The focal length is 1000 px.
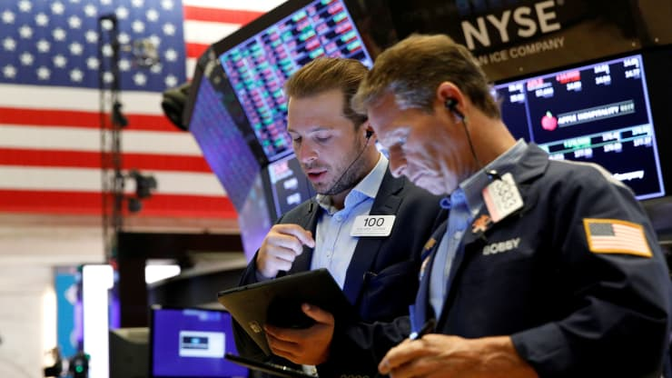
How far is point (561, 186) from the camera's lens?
1846mm

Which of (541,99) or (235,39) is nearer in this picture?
(541,99)

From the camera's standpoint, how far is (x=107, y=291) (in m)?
7.08

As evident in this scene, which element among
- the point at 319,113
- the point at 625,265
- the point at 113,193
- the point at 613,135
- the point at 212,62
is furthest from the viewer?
the point at 113,193

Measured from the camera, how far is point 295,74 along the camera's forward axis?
273 cm

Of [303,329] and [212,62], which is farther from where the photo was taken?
[212,62]

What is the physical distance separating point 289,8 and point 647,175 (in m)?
1.81

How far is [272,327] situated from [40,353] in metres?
13.2

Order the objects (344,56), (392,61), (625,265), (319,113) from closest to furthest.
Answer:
(625,265), (392,61), (319,113), (344,56)

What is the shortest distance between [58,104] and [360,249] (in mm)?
8535

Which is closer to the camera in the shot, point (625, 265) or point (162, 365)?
point (625, 265)

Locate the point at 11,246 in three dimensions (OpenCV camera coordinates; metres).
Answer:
(-4.03, 0.72, 12.45)

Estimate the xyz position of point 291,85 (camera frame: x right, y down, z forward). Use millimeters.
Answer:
(-121, -277, 2701)

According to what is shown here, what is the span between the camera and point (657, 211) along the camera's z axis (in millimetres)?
3639

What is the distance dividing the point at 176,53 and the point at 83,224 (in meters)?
2.33

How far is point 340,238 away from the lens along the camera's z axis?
260 centimetres

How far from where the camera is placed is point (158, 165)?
1064cm

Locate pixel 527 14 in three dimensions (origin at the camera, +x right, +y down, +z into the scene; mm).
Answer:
(742, -675, 3895)

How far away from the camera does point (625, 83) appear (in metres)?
3.71

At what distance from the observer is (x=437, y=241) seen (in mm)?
2145

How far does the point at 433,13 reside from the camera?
412 cm

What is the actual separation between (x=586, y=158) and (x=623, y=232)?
2.10 meters

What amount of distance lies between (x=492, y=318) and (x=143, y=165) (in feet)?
29.8
